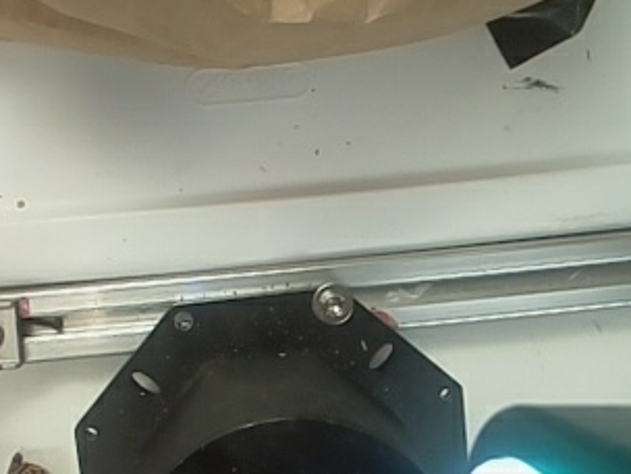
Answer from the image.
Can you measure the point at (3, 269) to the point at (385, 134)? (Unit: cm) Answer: 17 cm
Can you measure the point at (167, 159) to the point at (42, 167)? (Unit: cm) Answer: 5 cm
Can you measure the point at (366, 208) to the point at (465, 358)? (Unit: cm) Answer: 7 cm
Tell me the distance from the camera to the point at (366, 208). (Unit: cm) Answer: 29 cm
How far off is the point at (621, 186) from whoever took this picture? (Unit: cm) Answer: 30 cm
